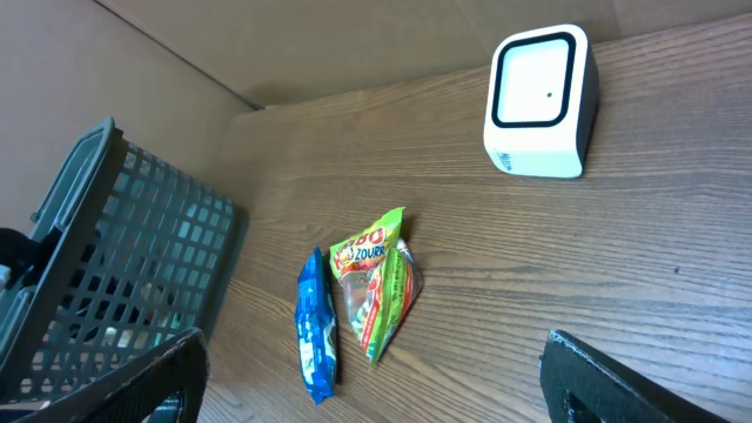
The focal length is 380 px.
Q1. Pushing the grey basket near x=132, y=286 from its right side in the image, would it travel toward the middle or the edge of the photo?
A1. the edge

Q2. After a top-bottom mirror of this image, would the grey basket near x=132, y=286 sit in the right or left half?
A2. left

